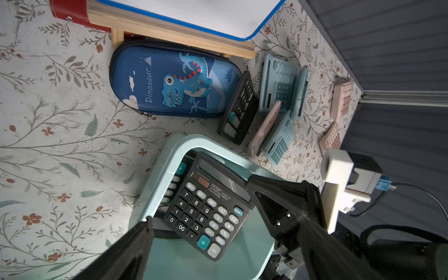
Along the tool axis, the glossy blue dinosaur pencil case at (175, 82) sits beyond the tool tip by 0.211 m.
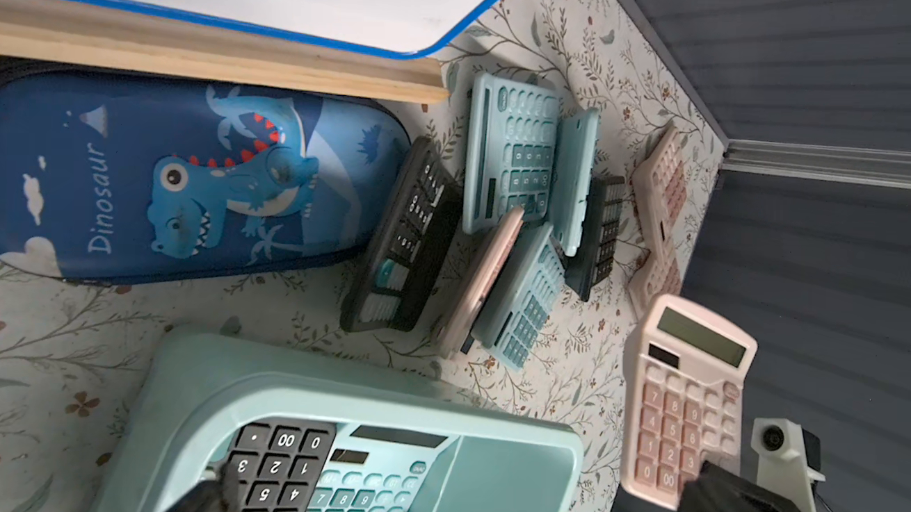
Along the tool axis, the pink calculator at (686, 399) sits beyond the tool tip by 0.207 m.
